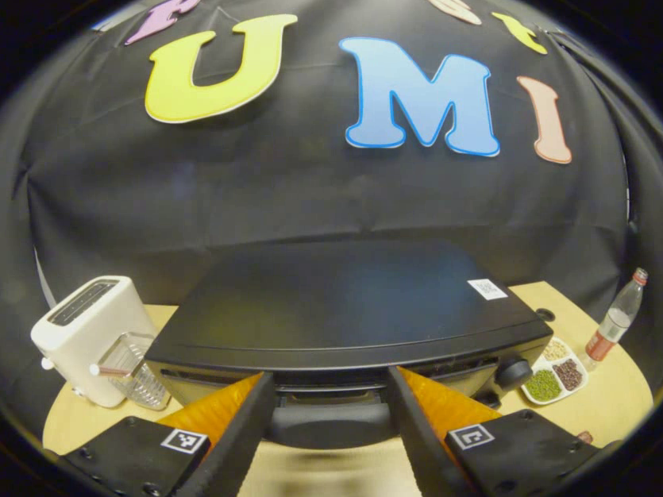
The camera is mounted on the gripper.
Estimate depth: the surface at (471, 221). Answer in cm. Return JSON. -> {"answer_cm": 47}
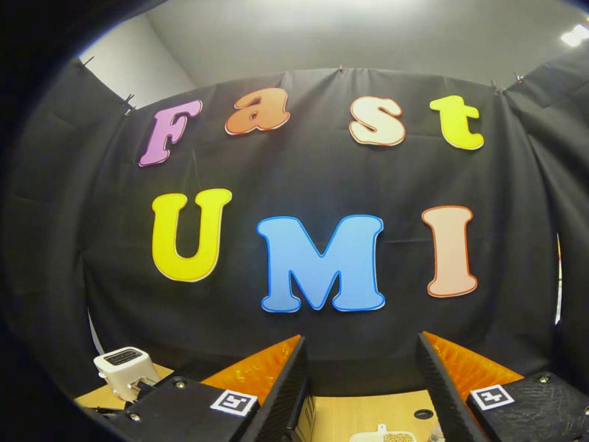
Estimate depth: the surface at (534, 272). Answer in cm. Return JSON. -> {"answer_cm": 42}
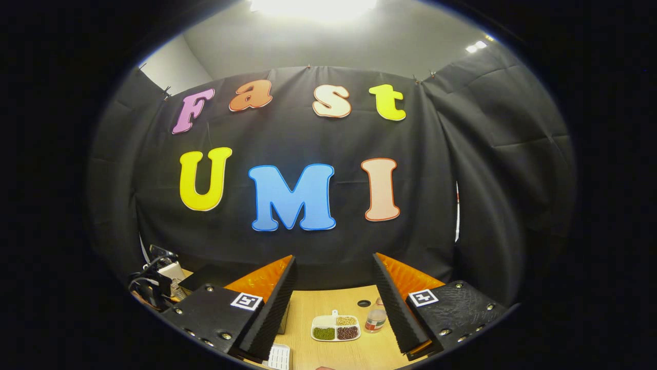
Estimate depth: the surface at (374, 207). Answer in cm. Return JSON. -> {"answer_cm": 65}
